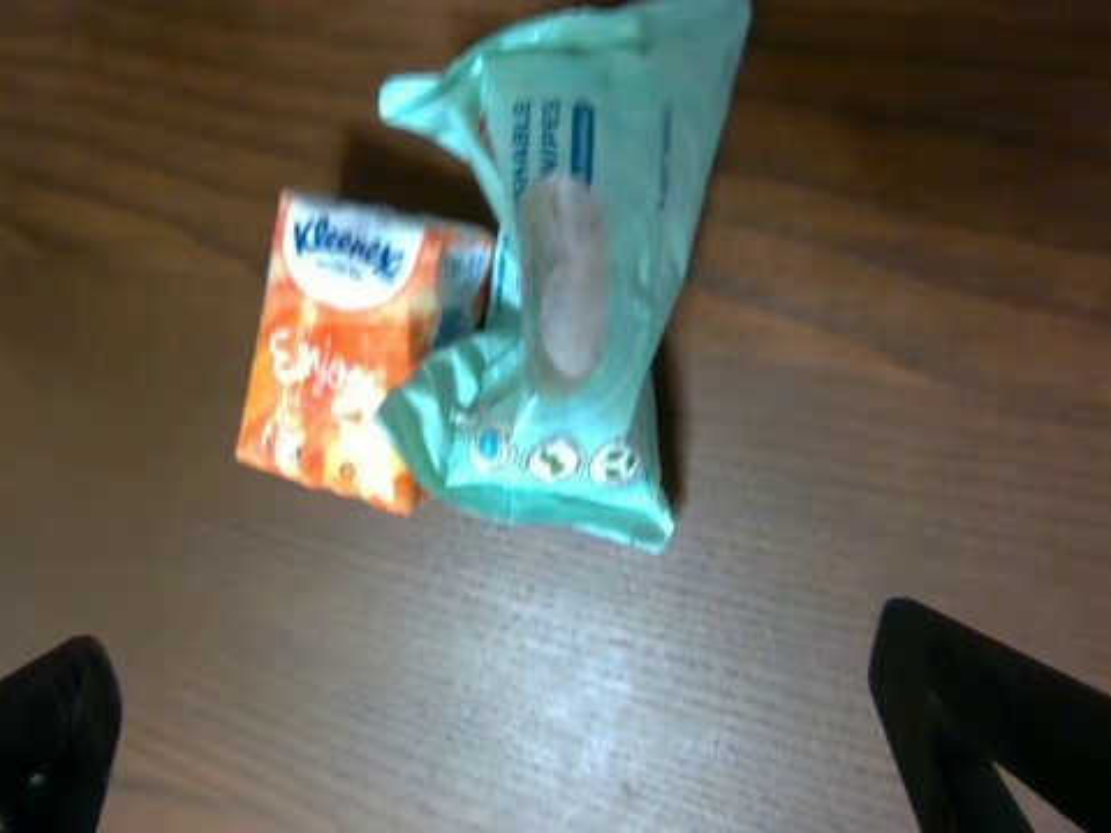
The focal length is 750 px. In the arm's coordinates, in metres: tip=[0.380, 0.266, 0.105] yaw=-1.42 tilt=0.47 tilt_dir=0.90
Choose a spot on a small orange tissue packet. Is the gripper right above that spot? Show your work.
Small orange tissue packet: at (378, 274)
Where the gripper would land: (594, 532)
Offset right in the picture ~ -0.051 m
Offset up in the picture ~ 0.060 m
Picture right, in the arm's axes = (cos(yaw), sin(yaw)) = (cos(-1.42), sin(-1.42)) = (0.150, -0.989)
Picture up, in the arm's axes = (-sin(yaw), cos(yaw)) = (0.989, 0.150)
Move = offset right * picture right + offset up * picture up = -0.051 * (0.150, -0.989) + 0.060 * (0.989, 0.150) = (0.052, 0.059) m
New position = tip + move = (0.380, 0.266) + (0.052, 0.059) = (0.432, 0.325) m
Distance to move = sqrt(0.052**2 + 0.059**2) = 0.079 m
Lined up (within 0.02 m)? 0.079 >= 0.02, so no
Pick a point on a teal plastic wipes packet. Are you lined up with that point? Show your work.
Teal plastic wipes packet: at (575, 107)
Where the gripper would land: (594, 532)
Offset right in the picture ~ -0.003 m
Offset up in the picture ~ 0.093 m
Picture right, in the arm's axes = (cos(yaw), sin(yaw)) = (cos(-1.42), sin(-1.42)) = (0.150, -0.989)
Picture up, in the arm's axes = (-sin(yaw), cos(yaw)) = (0.989, 0.150)
Move = offset right * picture right + offset up * picture up = -0.003 * (0.150, -0.989) + 0.093 * (0.989, 0.150) = (0.092, 0.017) m
New position = tip + move = (0.380, 0.266) + (0.092, 0.017) = (0.472, 0.283) m
Distance to move = sqrt(0.092**2 + 0.017**2) = 0.094 m
Lined up (within 0.02 m)? 0.094 >= 0.02, so no
